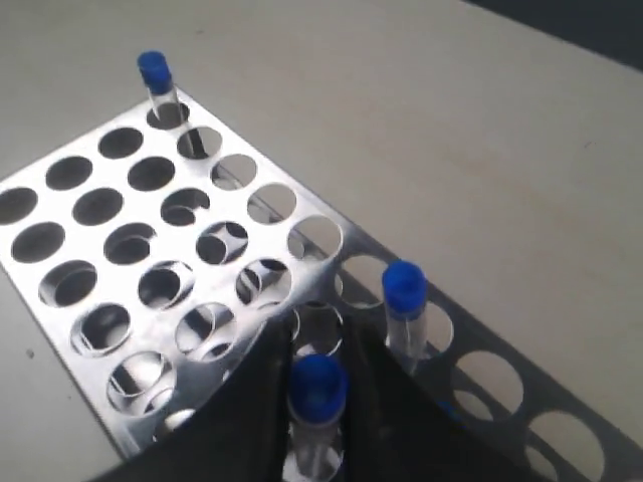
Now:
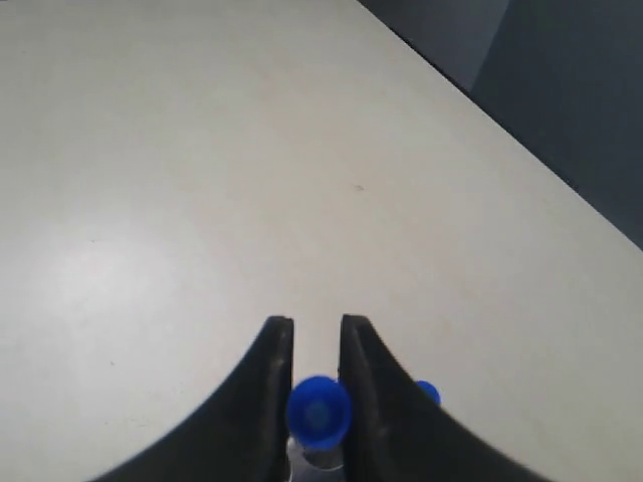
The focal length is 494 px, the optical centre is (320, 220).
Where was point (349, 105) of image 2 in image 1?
out of view
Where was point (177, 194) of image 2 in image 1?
[29, 93]
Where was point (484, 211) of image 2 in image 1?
[315, 25]
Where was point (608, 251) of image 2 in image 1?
[428, 21]
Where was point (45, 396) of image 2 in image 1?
out of view
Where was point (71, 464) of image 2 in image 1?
out of view
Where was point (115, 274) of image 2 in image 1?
out of view
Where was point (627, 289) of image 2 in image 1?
[445, 43]
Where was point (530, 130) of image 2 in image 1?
out of view
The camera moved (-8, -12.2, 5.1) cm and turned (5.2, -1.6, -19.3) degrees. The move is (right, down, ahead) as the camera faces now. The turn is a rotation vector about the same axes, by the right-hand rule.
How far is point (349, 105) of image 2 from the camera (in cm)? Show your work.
Same point in image 1: out of view, so can't triangulate
Depth by eye ≈ 52.0 cm
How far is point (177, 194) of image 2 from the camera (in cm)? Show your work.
Same point in image 1: (29, 93)
Lens distortion: small
With the camera's turn undone = (29, 93) rotated by (-5.2, 1.6, 19.3) degrees = (103, 58)
Parallax in y = 58 − 194 = -136 px
Pixels from centre = 58 − 220 = -162 px
Depth = (focal length × move down − pixels from centre × move ahead) / parallax = (494 × (-12.2) − (-162) × 5.1) / (-136) = (-6026.8 − (-826.2)) / (-136) = -5200.6 / (-136) = 38.2 cm
